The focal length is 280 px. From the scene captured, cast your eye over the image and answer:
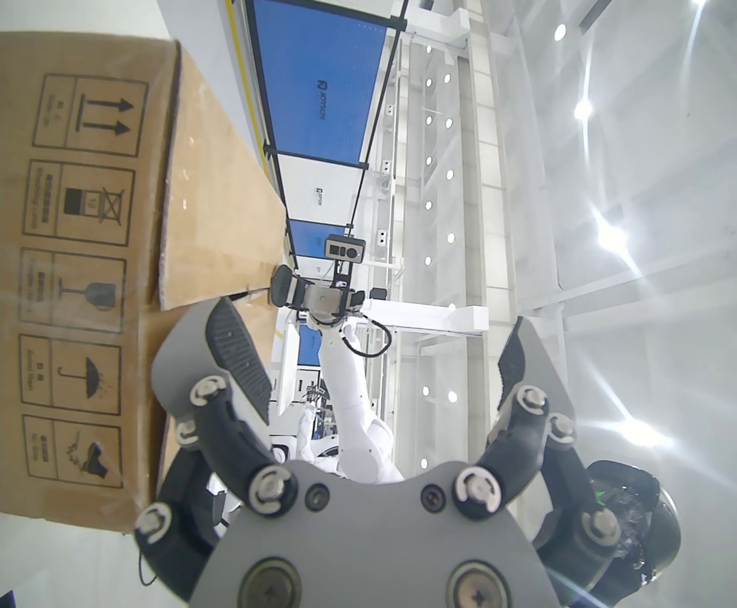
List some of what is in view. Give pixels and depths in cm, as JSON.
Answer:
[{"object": "box", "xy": [86, 229], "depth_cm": 7.3}]

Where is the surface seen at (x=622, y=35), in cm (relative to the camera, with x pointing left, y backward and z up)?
(-328.8, -313.0, 360.2)

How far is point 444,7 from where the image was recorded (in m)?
5.327

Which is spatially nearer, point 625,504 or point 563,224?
point 625,504

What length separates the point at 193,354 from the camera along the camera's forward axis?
8.2cm

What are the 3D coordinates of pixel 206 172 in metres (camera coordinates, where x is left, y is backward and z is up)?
(0.063, -0.100, 0.049)

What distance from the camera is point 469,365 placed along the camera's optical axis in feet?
18.259

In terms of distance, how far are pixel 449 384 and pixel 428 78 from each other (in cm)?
753.2

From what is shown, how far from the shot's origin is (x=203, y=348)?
8.4 centimetres

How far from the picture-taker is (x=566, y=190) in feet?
13.950

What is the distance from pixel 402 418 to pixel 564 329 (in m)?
4.041

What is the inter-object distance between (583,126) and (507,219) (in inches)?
74.53

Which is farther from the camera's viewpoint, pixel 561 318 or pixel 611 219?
pixel 561 318

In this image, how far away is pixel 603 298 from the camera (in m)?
3.801

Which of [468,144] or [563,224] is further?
[468,144]

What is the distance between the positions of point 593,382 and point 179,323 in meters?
5.142

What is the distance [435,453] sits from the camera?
19.772 feet

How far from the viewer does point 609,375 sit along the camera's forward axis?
12.086 feet
